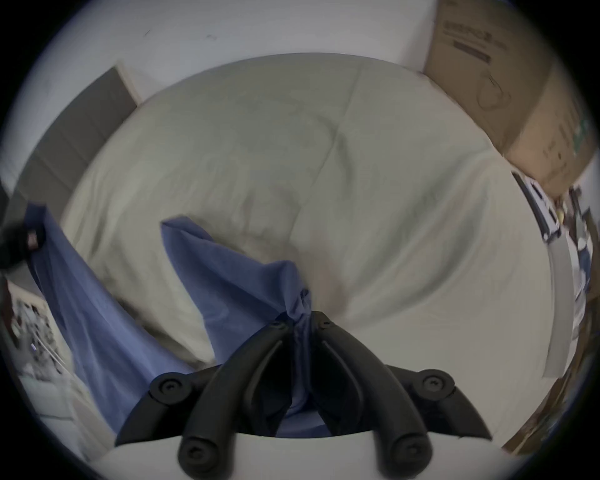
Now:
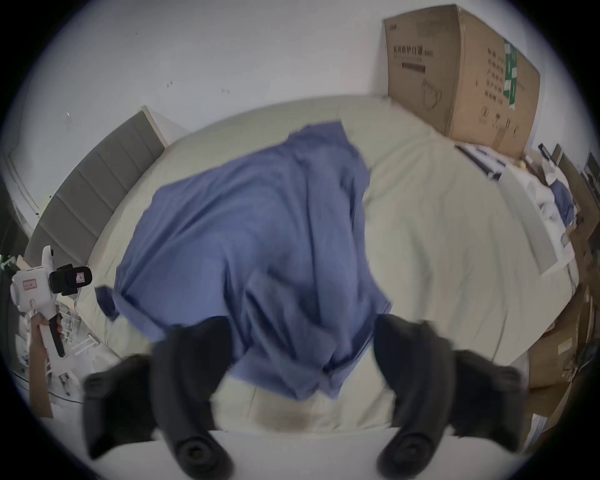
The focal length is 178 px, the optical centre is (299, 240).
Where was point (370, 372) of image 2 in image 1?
out of view
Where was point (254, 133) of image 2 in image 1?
[226, 91]
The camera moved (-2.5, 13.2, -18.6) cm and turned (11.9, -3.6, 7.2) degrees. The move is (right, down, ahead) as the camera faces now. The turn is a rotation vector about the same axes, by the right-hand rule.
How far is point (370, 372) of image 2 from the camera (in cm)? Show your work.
In image 1: out of view, so can't triangulate
Depth by eye ≈ 15.4 cm
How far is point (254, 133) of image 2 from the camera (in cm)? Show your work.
In image 1: (226, 91)
Lens distortion: too large to triangulate
Depth by eye ≈ 55.6 cm
